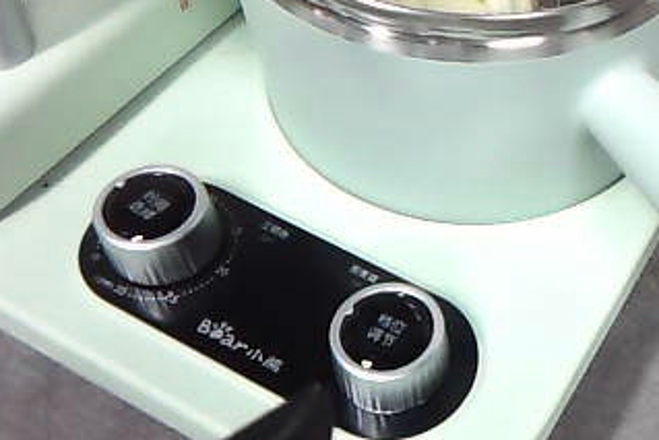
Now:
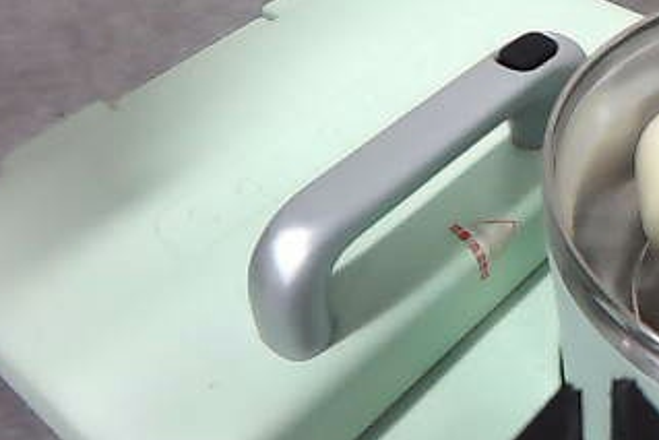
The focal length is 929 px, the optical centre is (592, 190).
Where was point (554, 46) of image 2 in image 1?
out of view
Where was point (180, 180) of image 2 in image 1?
out of view
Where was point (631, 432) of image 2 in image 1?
on the gripper
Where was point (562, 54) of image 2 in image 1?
out of view
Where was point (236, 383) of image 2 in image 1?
out of view
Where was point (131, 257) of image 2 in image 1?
out of view
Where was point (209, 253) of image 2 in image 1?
out of view
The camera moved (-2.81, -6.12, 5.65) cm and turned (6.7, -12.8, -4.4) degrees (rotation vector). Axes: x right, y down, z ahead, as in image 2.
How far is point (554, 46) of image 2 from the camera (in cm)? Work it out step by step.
In image 1: out of view, so can't triangulate
Depth by eye ~ 31.4 cm
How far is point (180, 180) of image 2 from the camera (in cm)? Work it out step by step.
In image 1: out of view, so can't triangulate
Depth by eye ~ 32.6 cm
